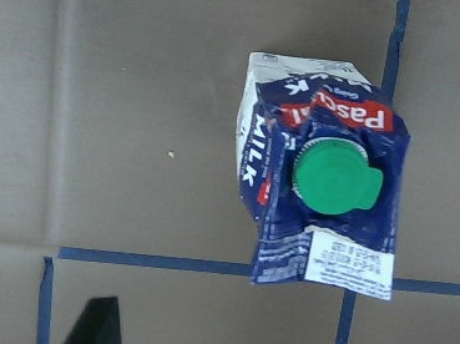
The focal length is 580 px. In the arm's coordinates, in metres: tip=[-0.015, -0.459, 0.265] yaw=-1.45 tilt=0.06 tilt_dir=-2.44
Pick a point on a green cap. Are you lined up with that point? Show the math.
Green cap: pixel (337, 181)
Spot straight below the gripper: (273, 212)
Error right in the image ≈ 0.027 m
Error up in the image ≈ 0.012 m
Image right, in the arm's axes = (cos(yaw), sin(yaw)) = (cos(-1.45), sin(-1.45)) = (0.121, -0.993)
Image up, in the arm's axes = (-sin(yaw), cos(yaw)) = (0.993, 0.121)
Move = error right × image right + error up × image up = 0.027 × (0.121, -0.993) + 0.012 × (0.993, 0.121) = (0.015, -0.025) m
Target = tip + move = (-0.015, -0.459) + (0.015, -0.025) = (0.000, -0.484) m
Distance to move = √(0.015² + (-0.025)²) = 0.029 m
Lined up (within 0.02 m)? 0.029 ≥ 0.02, so no
